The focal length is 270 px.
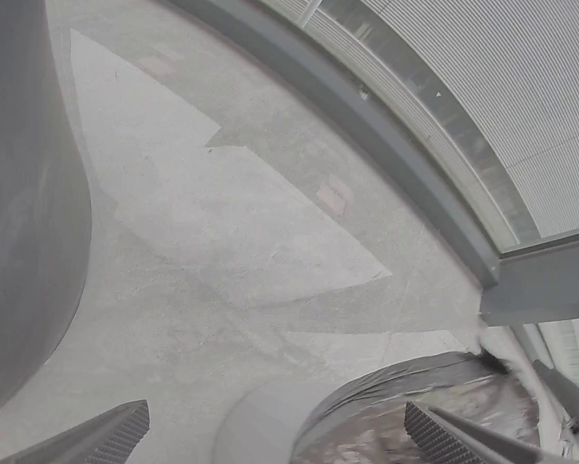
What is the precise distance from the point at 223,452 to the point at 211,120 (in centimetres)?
42.0

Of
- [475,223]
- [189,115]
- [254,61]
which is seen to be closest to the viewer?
[189,115]

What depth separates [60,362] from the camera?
7.44 inches

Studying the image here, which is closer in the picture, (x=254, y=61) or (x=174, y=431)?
(x=174, y=431)

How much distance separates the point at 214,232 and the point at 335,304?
0.622 ft

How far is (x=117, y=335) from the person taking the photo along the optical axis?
0.227 metres

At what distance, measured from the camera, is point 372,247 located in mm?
434

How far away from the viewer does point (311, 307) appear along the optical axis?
345 millimetres

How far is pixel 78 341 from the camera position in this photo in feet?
0.674

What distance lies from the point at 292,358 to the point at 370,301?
157 millimetres

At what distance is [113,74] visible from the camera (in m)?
0.315

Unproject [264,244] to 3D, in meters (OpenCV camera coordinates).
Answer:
(-0.032, 0.015, 0.342)

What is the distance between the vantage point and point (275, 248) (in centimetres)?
34.8

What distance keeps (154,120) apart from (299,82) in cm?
25.5

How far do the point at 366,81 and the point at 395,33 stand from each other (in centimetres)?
10.5

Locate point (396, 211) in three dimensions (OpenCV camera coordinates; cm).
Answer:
(19.8, -4.2, 49.3)

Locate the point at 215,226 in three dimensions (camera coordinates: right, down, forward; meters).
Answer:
(-0.088, -0.007, 0.318)

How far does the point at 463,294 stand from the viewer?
538 mm

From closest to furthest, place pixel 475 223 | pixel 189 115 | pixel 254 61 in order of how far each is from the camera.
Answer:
pixel 189 115
pixel 254 61
pixel 475 223

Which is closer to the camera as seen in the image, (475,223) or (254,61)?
(254,61)

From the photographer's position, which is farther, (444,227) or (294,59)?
(444,227)

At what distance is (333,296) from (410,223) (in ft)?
0.800

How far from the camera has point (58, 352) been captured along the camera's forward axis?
7.53 inches
